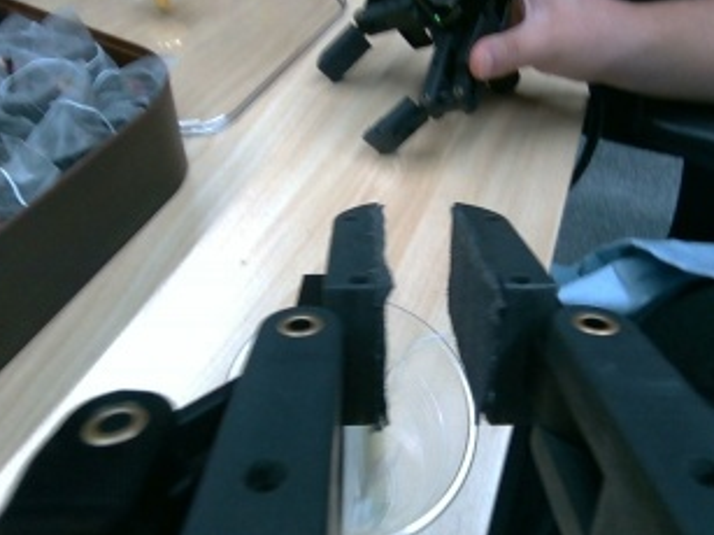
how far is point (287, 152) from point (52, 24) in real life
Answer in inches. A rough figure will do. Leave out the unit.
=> 6
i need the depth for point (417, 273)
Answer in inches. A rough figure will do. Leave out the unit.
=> 11
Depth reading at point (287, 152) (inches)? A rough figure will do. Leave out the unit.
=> 13
